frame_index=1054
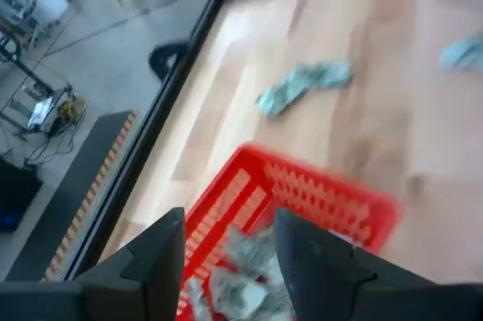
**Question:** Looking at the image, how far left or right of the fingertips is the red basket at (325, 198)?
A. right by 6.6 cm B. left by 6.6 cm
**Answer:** A. right by 6.6 cm

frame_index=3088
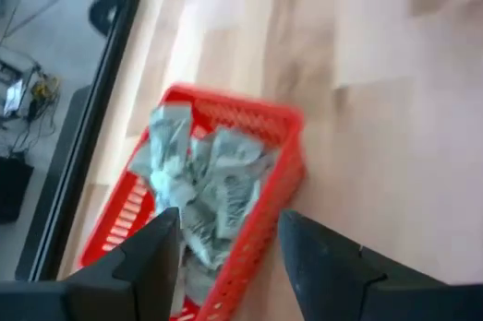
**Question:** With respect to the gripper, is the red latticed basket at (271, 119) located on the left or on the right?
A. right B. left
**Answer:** A. right

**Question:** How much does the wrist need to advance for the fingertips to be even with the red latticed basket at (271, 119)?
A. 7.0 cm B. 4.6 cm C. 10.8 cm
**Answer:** A. 7.0 cm

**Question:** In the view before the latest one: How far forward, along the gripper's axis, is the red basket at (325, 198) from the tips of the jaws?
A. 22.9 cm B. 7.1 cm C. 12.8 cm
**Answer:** B. 7.1 cm

